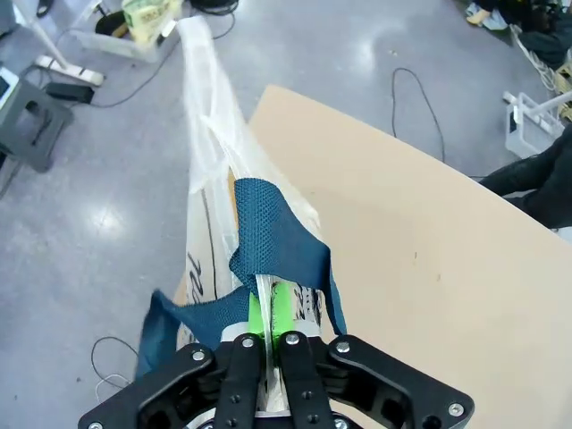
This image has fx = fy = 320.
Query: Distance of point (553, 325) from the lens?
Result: Measured from the camera, point (553, 325) is 51.5 centimetres away.
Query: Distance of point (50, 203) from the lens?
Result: Measured from the camera, point (50, 203) is 129.3 centimetres away.
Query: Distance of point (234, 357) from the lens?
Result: Measured from the camera, point (234, 357) is 9.9 centimetres away.
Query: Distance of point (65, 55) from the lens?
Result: Measured from the camera, point (65, 55) is 137.8 centimetres away.
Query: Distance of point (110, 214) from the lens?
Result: Measured from the camera, point (110, 214) is 132.8 centimetres away.
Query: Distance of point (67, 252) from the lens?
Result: Measured from the camera, point (67, 252) is 128.0 centimetres away.
